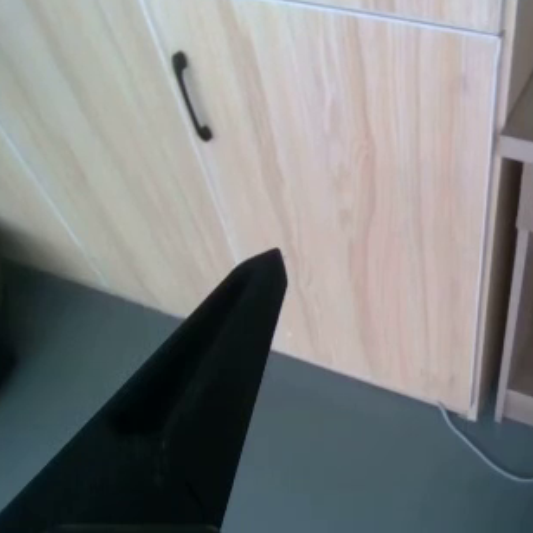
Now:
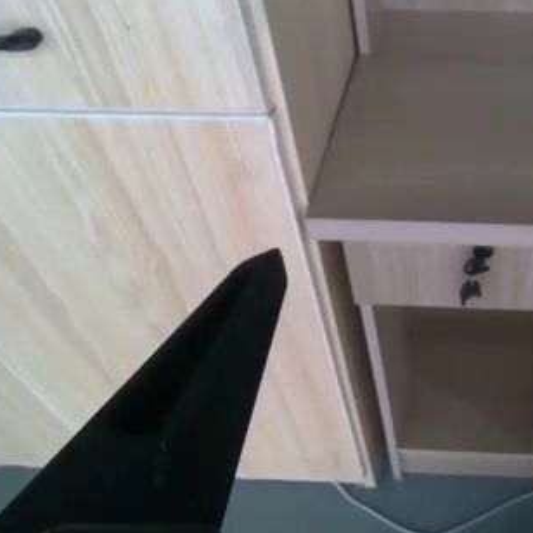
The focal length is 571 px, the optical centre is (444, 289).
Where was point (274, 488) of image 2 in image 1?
[387, 398]
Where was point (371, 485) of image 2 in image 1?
[472, 418]
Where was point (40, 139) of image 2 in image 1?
[318, 29]
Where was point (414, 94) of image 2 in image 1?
out of view
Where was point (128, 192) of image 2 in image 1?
[367, 86]
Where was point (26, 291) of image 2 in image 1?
[260, 159]
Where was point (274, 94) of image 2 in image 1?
[508, 20]
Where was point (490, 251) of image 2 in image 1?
out of view
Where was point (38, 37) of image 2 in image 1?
out of view
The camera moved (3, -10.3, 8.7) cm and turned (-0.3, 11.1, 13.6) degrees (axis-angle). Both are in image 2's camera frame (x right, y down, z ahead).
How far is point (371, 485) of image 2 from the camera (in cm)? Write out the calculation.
In image 1: (472, 418)
Lens distortion: small
With the camera's turn undone = (472, 418) rotated by (0.3, -11.1, -13.6) degrees = (391, 418)
Parallax in y = 418 − 485 = -67 px
Pixels from centre = 418 − 289 = 129 px
Depth = (focal length × move down − pixels from centre × move ahead) / parallax = (571 × (-10.3) − 129 × 8.7) / (-67) = (-5881.3 − 1122.3) / (-67) = -7003.6 / (-67) = 104.5 cm
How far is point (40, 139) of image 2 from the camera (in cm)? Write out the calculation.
In image 1: (318, 29)
Lens distortion: small
With the camera's turn undone = (318, 29) rotated by (0.3, -11.1, -13.6) degrees = (131, 59)
Parallax in x = 131 − 40 = 91 px
Pixels from centre = 131 − 444 = -313 px
Depth = (focal length × move right − pixels from centre × move ahead) / parallax = (571 × 3 − (-313) × 8.7) / 91 = (1713 − (-2723.1)) / 91 = 4436.1 / 91 = 48.7 cm
